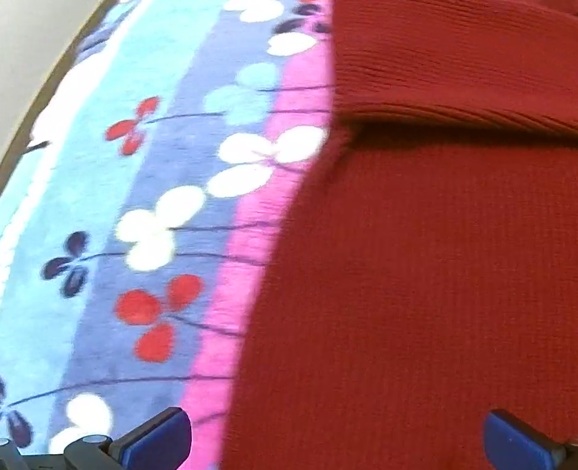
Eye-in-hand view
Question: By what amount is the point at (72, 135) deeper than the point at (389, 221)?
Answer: Approximately 13.4cm.

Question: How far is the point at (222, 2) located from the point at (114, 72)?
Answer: Approximately 13.9cm.

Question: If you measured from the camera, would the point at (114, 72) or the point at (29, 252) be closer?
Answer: The point at (29, 252).

